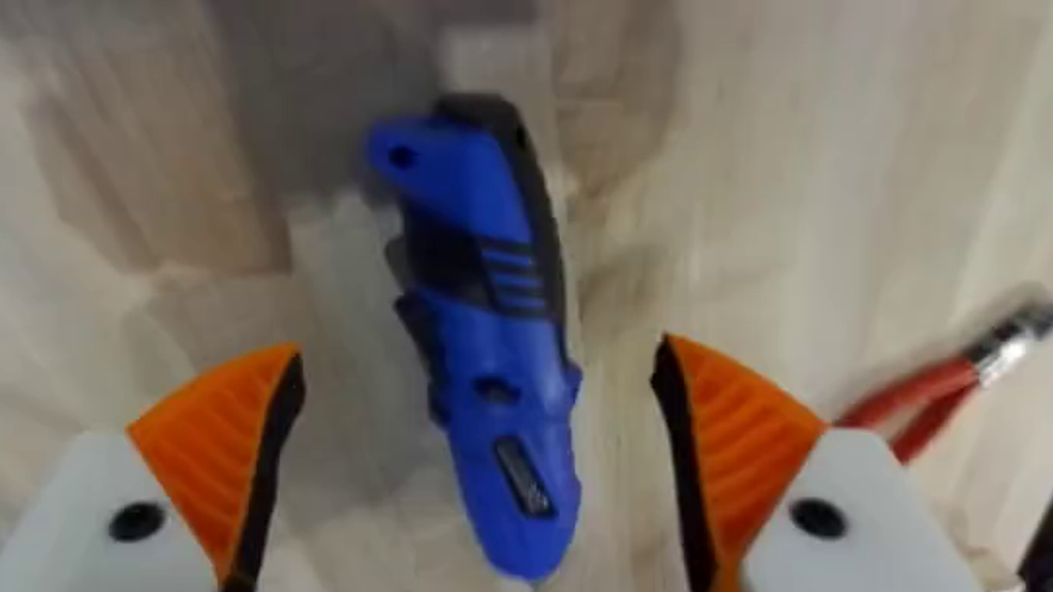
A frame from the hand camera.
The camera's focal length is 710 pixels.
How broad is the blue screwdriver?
0.048 meters
